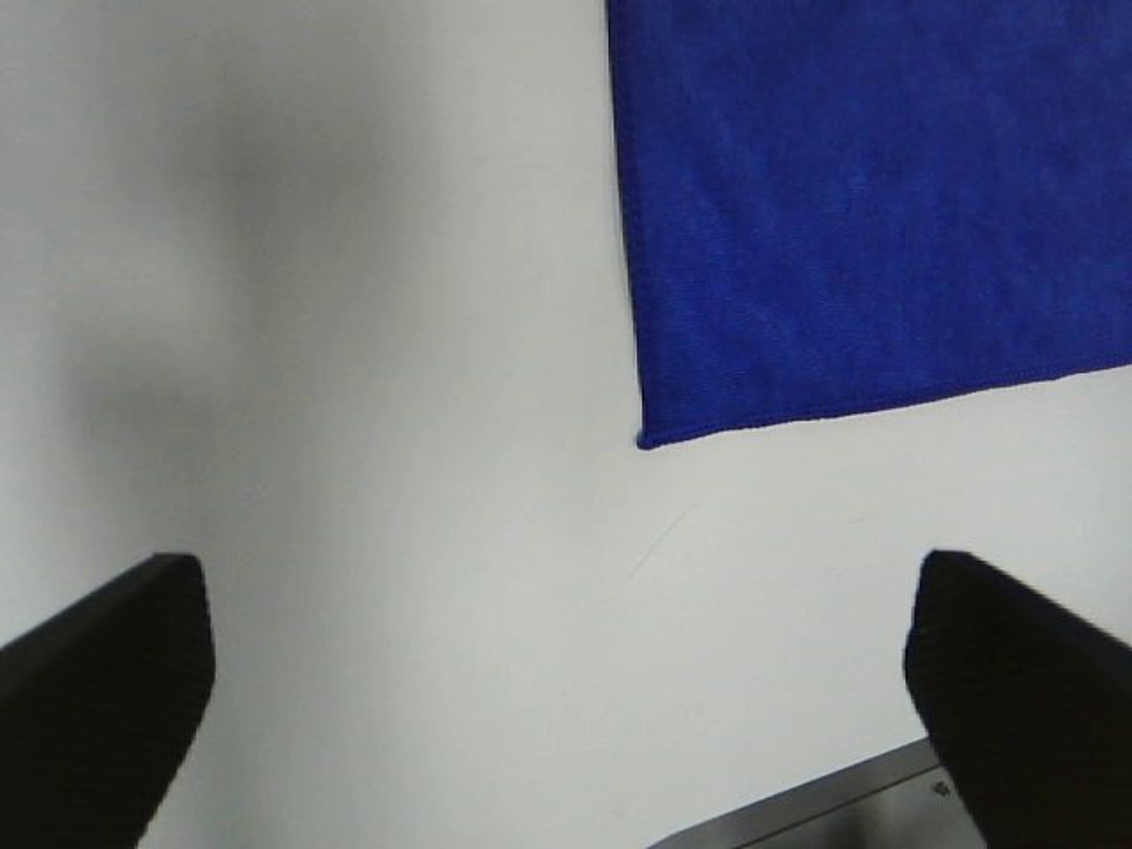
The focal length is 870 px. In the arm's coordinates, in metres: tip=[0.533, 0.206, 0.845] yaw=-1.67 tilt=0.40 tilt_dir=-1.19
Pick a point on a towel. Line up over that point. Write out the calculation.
Towel: pixel (867, 197)
Where the gripper would land: (400, 428)
Gap right in the picture ≈ 0.144 m
Gap up in the picture ≈ 0.063 m
Picture right, in the arm's axes = (cos(yaw), sin(yaw)) = (cos(-1.67), sin(-1.67)) = (-0.099, -0.995)
Picture up, in the arm's axes = (-sin(yaw), cos(yaw)) = (0.995, -0.099)
Move = gap right × picture right + gap up × picture up = 0.144 × (-0.099, -0.995) + 0.063 × (0.995, -0.099) = (0.048, -0.150) m
New position = tip + move = (0.533, 0.206) + (0.048, -0.150) = (0.581, 0.056) m
Length of the move = √(0.048² + (-0.150)²) = 0.157 m
Lined up already (within 0.02 m)? 0.157 ≥ 0.02, so no
